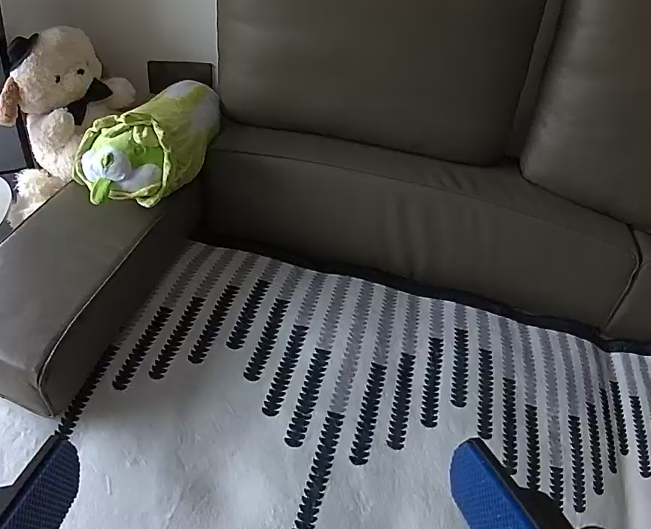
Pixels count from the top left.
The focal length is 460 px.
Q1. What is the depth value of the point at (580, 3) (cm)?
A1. 67.3 cm or so.

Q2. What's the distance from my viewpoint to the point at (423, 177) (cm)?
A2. I'd estimate 85.9 cm.

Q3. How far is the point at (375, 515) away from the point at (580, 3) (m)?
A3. The distance is about 0.939 m.

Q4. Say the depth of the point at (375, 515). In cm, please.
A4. It's roughly 55.7 cm from the lens.

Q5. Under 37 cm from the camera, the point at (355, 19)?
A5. No

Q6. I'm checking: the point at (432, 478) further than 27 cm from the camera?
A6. Yes

